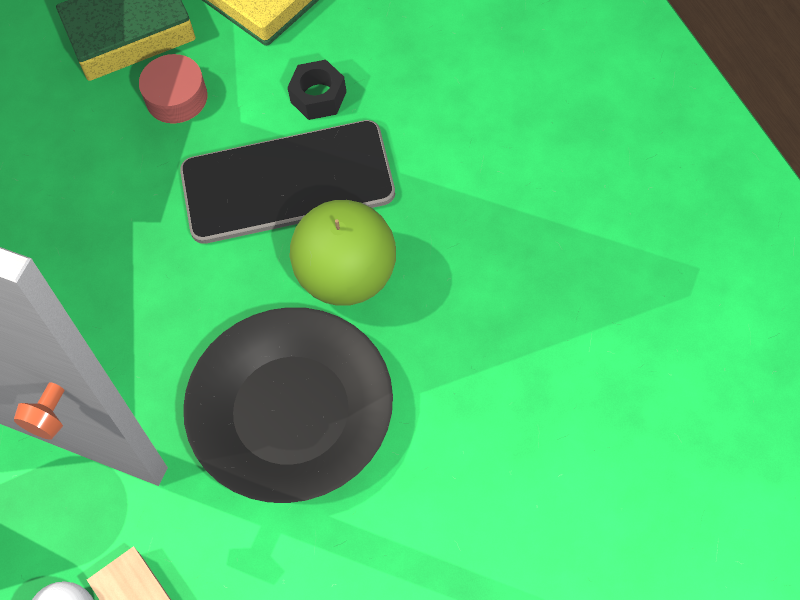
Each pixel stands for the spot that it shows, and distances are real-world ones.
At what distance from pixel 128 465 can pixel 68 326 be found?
0.21 m

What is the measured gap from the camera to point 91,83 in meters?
1.03

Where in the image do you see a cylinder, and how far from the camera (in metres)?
(173, 88), 0.995 metres

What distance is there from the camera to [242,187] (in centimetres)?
96.9

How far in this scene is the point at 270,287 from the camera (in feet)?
3.08

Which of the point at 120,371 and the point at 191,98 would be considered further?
the point at 191,98

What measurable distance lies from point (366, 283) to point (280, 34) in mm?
264

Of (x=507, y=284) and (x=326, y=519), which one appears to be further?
(x=507, y=284)

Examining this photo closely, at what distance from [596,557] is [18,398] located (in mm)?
381

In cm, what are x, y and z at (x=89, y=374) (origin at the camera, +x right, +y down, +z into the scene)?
(-17.1, 4.1, 71.5)

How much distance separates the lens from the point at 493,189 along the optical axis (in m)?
0.97

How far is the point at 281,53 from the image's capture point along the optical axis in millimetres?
1033

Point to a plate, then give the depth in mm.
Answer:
(288, 405), 893 mm

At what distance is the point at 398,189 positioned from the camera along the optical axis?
3.184ft

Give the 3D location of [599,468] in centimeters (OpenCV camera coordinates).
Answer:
(13.3, 11.2, 86.4)

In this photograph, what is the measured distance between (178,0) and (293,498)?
0.42 meters

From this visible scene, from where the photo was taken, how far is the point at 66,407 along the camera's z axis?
30.79 inches

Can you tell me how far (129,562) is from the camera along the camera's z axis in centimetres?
83.4

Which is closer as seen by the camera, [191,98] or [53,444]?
[53,444]
